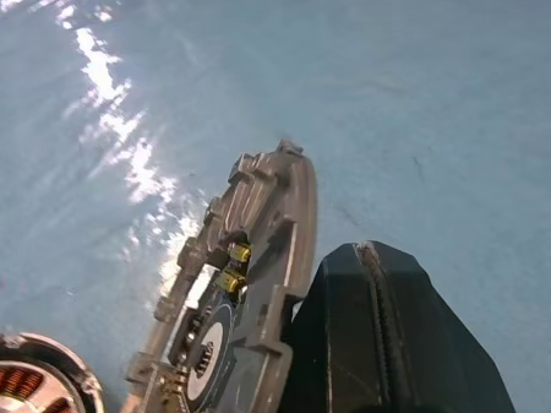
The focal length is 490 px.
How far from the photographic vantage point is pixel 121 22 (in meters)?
0.41

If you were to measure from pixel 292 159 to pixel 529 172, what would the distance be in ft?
0.48

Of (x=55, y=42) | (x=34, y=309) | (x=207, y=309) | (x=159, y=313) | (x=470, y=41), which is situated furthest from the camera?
(x=55, y=42)

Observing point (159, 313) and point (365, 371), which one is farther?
point (159, 313)

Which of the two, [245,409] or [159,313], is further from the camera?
[159,313]

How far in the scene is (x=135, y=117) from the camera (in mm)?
302

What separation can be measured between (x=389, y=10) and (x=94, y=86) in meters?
0.21

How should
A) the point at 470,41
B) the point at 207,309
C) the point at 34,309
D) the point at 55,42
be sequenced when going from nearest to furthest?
the point at 207,309 → the point at 34,309 → the point at 470,41 → the point at 55,42

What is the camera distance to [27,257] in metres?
0.23

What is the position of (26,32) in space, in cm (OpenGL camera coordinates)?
(-21.5, 15.1, -43.2)

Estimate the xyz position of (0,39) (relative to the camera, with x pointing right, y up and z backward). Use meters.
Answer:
(-0.236, 0.144, -0.432)

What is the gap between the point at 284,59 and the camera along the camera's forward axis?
316 millimetres

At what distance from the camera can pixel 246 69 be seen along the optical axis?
0.32 m

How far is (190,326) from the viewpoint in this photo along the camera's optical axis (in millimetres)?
136

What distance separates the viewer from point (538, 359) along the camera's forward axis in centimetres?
15.0

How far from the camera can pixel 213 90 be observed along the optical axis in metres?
0.31

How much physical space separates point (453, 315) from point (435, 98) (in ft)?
0.69

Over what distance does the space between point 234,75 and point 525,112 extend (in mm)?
175

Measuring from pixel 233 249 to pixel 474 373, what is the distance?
0.08 m

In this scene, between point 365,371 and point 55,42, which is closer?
point 365,371

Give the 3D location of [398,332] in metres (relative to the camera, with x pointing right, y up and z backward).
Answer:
(0.017, -0.017, -0.065)

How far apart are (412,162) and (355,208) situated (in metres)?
0.04

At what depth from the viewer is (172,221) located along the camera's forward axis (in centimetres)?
23.1
